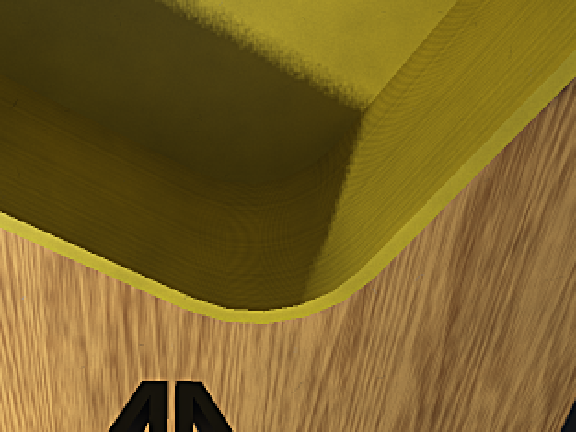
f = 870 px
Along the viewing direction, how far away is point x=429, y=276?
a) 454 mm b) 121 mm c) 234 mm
a
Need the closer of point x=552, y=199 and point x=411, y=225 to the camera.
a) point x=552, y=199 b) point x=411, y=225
b
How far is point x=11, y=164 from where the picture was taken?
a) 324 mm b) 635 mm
a
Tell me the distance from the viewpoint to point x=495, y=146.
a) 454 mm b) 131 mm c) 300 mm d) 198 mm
c
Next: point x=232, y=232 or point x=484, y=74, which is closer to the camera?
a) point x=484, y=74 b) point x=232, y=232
a
